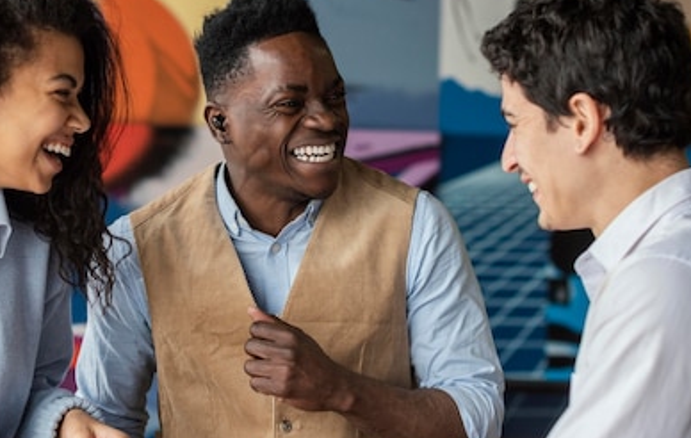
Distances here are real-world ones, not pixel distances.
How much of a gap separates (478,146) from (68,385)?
176 cm

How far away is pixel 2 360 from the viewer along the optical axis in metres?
1.72

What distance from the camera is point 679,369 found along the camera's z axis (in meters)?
1.32

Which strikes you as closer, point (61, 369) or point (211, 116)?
point (61, 369)

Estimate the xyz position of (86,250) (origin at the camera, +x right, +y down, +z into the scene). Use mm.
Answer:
(-390, 46, 1900)

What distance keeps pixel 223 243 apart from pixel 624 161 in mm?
852

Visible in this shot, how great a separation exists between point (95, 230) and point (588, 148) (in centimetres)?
76

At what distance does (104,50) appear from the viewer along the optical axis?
1.93 meters

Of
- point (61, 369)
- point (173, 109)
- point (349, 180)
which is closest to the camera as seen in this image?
point (61, 369)

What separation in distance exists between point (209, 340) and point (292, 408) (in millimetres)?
188

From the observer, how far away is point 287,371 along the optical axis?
6.44ft

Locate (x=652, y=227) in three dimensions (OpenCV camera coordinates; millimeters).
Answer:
(352, 10, 1490)

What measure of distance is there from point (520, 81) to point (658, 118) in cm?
18

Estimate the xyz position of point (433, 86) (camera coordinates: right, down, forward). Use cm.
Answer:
(33, -49, 480)

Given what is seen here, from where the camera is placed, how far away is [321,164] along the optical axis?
2.18 m

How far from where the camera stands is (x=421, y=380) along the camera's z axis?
2.21 meters

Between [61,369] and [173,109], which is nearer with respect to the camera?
[61,369]

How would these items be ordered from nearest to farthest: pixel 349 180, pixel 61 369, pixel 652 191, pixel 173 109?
pixel 652 191, pixel 61 369, pixel 349 180, pixel 173 109

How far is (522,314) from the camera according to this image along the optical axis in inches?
194

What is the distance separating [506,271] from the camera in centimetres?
493

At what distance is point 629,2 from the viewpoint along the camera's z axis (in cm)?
159

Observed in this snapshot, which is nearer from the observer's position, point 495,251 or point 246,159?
point 246,159

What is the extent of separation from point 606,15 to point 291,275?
2.76 feet
